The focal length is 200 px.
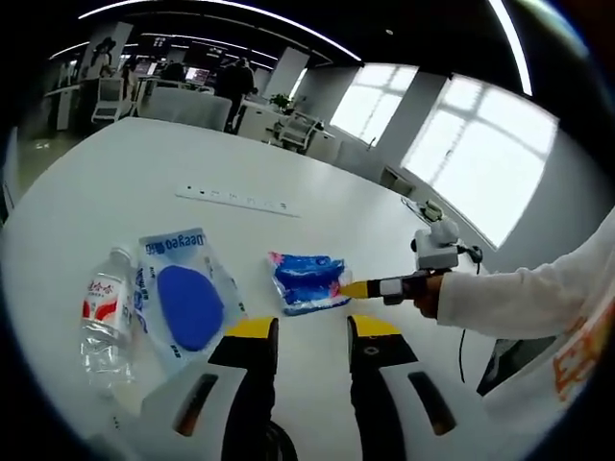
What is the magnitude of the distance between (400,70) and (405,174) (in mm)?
2119

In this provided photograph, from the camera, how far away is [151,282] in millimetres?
178

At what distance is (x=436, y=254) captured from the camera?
24.3 cm

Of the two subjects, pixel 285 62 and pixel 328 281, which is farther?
pixel 285 62

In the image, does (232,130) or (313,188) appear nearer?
(313,188)

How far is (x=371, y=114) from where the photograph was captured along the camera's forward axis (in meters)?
3.166

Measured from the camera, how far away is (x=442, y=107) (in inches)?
79.07

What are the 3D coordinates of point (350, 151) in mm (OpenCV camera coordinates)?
(279, -588, 1453)

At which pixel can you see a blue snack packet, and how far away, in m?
(307, 280), 0.299 m

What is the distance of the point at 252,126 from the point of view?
2.688 meters

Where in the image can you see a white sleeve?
(524,293)

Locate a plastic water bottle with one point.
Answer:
(106,322)

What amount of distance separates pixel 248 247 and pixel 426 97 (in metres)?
3.205

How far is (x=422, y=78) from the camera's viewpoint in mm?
2178

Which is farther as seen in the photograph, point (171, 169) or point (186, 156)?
point (186, 156)

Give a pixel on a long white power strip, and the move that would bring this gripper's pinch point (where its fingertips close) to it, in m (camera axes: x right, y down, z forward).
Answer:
[235,199], offset (-0.167, -0.114, 0.294)

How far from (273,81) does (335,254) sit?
575.8 centimetres

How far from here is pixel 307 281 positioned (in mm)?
299

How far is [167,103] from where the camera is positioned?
25.32 inches

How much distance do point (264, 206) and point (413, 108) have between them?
306.3 cm

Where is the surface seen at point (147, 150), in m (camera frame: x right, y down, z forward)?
(-0.474, -0.224, 0.402)

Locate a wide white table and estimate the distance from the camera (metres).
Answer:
(317, 206), 0.577 metres
